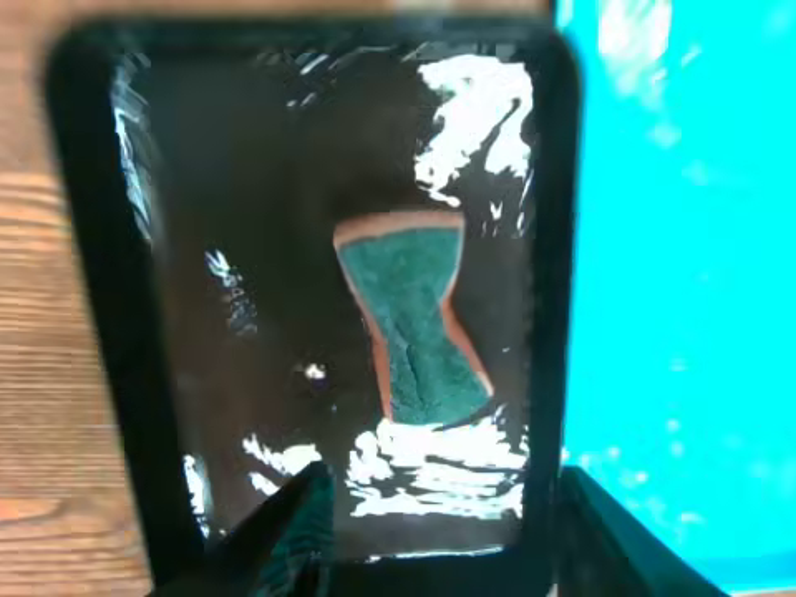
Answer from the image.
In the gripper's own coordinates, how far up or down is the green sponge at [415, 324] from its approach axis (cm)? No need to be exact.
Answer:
down: 4 centimeters
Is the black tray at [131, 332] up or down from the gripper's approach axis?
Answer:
down
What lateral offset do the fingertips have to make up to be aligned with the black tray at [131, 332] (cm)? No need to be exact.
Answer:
left: 14 centimeters
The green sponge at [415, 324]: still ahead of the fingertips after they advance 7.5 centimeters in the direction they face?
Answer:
yes
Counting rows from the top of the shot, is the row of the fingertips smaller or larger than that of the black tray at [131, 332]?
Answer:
larger
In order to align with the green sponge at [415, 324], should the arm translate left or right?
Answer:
left
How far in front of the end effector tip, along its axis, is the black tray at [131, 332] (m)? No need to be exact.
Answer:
0.14 meters
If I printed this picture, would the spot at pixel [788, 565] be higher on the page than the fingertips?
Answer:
no
